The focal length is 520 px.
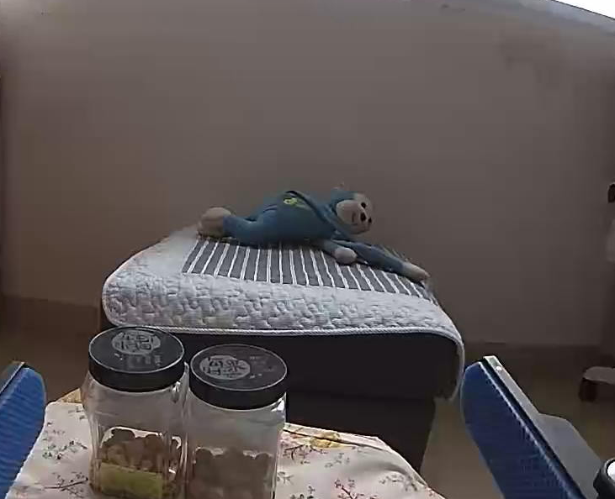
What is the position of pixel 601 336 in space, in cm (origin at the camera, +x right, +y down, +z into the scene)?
(96.1, 29.0, 148.7)

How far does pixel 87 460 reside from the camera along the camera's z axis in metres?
0.507

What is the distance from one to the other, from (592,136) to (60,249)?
1.573 m

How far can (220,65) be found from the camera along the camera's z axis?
1.264 metres

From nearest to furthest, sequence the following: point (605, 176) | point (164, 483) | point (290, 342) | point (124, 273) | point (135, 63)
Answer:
point (164, 483) → point (290, 342) → point (124, 273) → point (135, 63) → point (605, 176)

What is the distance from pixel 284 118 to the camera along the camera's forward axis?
130.3cm

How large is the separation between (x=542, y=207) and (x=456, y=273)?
0.318m

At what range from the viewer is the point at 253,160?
1.325m

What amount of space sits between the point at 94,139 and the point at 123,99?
133 millimetres

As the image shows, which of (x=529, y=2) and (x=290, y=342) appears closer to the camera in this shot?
(x=290, y=342)

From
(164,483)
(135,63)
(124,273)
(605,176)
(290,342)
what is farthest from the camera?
(605,176)

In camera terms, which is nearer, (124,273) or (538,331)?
(124,273)

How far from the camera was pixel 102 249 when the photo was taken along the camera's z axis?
135.7cm

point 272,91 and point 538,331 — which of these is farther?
point 538,331

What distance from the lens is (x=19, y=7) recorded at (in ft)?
3.888

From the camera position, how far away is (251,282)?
823 millimetres

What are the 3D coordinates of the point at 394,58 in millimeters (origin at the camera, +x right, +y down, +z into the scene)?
(236, -494, 1281)

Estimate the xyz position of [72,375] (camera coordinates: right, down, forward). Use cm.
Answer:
(-57.2, 31.8, 116.7)

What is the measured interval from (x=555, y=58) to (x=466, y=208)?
51.6 cm

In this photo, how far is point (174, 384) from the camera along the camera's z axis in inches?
17.84

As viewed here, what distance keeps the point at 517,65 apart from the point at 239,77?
2.514 feet

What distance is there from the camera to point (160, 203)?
4.389 ft

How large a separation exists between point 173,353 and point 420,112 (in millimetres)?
1051
